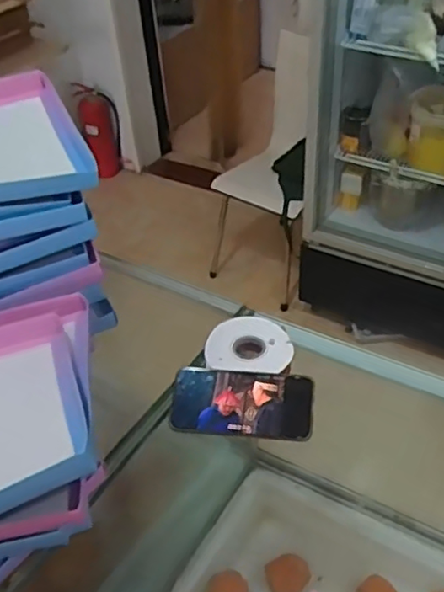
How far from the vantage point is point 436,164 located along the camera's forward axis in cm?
180.1

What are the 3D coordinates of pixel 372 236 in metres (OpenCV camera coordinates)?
(0.524, -0.207, 2.070)

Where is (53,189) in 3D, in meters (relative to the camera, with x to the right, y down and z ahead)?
(-0.182, -0.115, 0.673)

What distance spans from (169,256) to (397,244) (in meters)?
0.87

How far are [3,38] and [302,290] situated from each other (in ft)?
4.85

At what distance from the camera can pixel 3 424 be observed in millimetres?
681

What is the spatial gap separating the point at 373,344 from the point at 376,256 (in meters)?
0.33

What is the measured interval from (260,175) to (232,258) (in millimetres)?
355

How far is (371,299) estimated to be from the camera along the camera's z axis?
2.11 metres

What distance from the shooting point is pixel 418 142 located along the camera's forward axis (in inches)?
70.17

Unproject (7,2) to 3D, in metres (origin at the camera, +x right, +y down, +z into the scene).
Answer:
(-0.807, -1.104, 2.394)

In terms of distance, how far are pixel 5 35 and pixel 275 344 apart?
2.14 m

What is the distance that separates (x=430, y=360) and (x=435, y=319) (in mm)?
139

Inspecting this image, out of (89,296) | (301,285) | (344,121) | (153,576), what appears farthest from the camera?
(301,285)

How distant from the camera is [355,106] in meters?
1.94

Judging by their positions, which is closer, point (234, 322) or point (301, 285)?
point (234, 322)

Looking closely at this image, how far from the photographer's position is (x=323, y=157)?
1.93 m

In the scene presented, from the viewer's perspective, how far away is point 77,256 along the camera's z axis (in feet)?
2.40

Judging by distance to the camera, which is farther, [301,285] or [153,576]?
[301,285]

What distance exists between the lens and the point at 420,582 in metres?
0.85

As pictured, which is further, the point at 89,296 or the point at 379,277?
the point at 379,277

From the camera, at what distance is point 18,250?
694 millimetres

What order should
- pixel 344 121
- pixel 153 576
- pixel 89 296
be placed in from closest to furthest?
pixel 89 296 → pixel 153 576 → pixel 344 121
